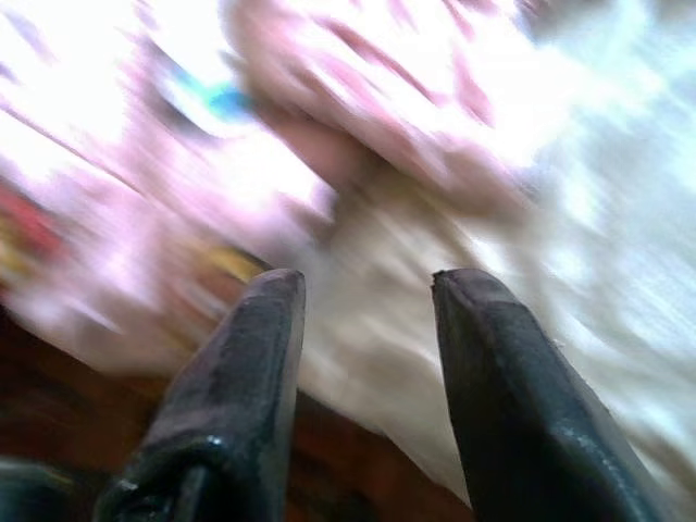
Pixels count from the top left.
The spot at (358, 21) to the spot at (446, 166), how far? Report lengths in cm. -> That's roughly 9.7 cm.
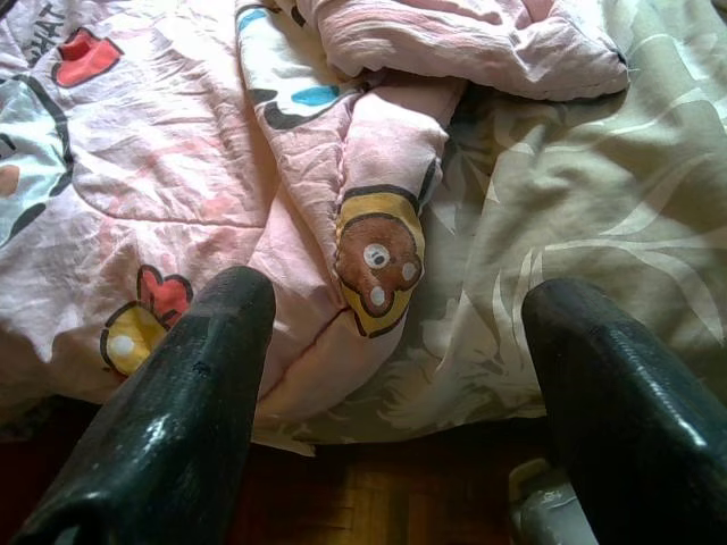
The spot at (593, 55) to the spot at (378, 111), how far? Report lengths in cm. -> That's roughly 13.0 cm.
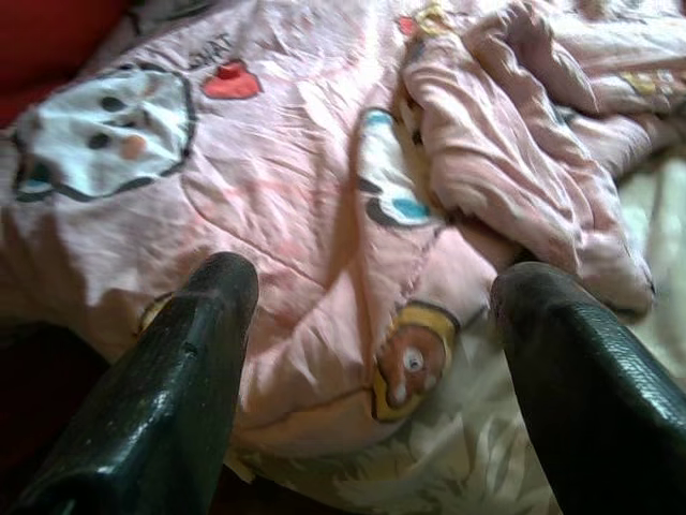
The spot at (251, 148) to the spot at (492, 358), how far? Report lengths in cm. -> That's roughly 27.9 cm.
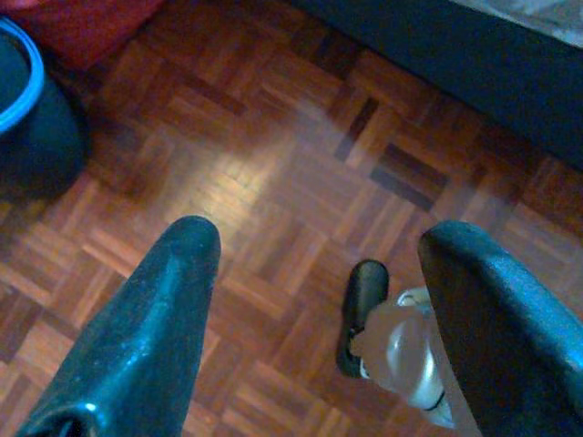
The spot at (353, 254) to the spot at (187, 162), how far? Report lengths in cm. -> That's roughly 33.9 cm.
